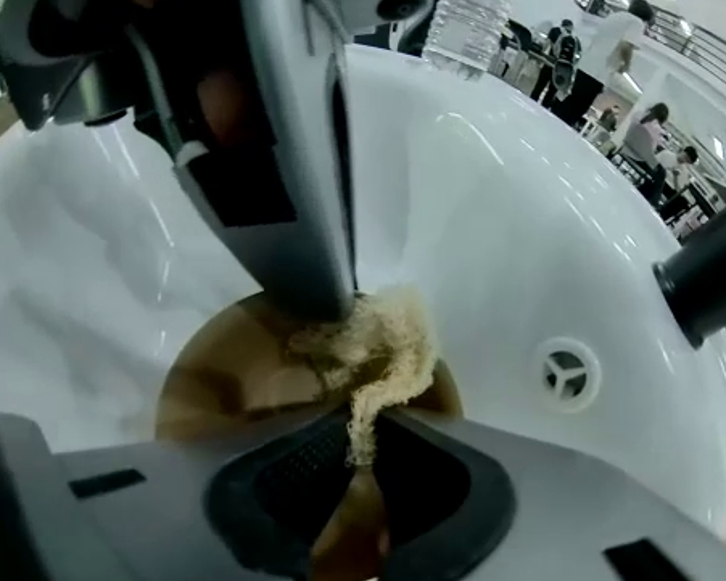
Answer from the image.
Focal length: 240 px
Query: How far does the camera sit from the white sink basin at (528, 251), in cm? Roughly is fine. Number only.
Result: 10
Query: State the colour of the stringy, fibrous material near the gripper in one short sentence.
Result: The stringy, fibrous material is a pale yellowish beige.
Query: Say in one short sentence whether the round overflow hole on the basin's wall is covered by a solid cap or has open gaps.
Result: The overflow hole has open gaps between the spokes of its ring.
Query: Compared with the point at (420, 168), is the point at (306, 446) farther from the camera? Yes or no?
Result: No.
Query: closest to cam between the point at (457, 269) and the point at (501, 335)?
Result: point at (501, 335)
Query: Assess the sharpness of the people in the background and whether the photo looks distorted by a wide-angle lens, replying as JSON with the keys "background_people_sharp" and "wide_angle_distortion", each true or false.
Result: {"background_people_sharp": false, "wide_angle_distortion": true}
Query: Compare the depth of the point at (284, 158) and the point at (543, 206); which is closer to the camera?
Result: point at (284, 158)
